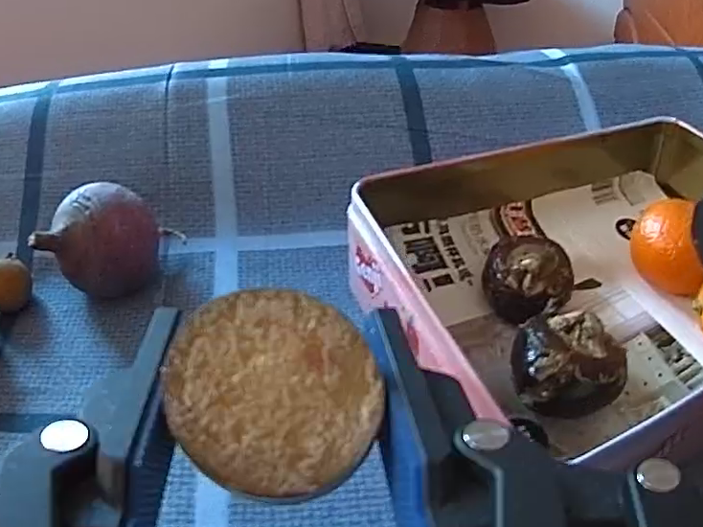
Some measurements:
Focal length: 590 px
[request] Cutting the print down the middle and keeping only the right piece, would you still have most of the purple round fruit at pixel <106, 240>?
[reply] no
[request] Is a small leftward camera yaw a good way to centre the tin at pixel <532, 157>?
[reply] no
